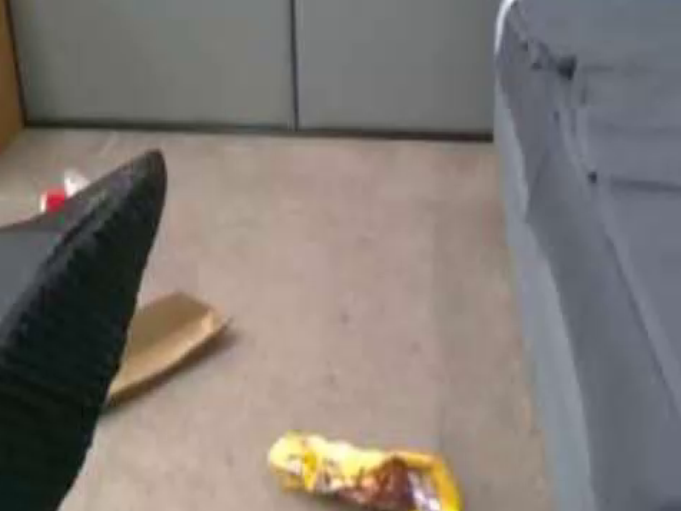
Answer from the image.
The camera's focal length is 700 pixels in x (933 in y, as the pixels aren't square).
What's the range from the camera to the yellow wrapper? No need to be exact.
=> Roughly 699mm.
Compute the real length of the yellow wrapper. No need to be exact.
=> Roughly 203mm.
